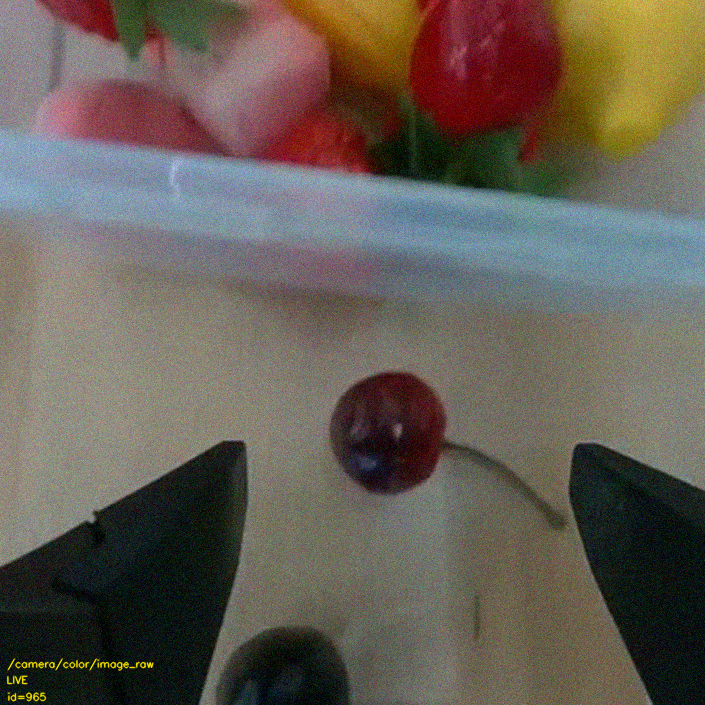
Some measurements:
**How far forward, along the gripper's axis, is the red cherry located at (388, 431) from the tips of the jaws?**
about 0.4 in

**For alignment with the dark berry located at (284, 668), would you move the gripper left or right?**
left

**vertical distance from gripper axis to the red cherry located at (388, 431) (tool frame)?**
up: 0.1 in

